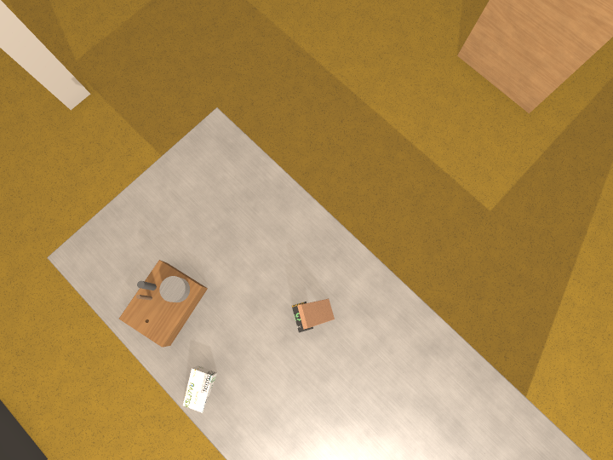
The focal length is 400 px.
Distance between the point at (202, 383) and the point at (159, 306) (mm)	178
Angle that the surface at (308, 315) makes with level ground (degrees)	59
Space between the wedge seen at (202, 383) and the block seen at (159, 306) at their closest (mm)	73
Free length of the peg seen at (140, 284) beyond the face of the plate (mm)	64
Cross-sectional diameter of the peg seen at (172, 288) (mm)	51
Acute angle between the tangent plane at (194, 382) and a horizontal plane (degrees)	30
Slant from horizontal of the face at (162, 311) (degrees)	0
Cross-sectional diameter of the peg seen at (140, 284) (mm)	14
